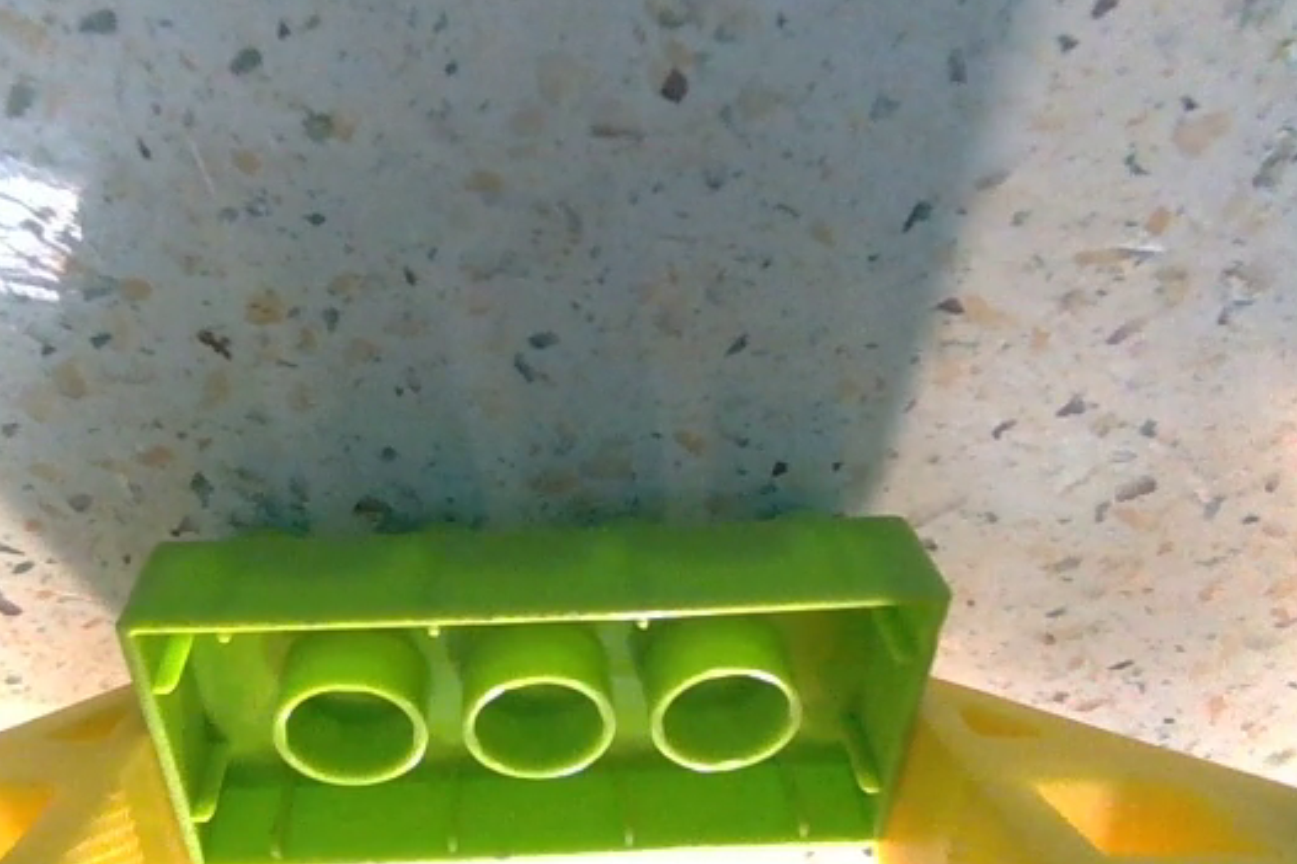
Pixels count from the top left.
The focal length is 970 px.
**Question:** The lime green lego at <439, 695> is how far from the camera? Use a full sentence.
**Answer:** From the lens, the lime green lego at <439, 695> is about 85 mm away.

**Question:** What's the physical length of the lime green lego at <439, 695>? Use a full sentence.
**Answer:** In the real world, the longest dimension of the lime green lego at <439, 695> is about 62 mm.

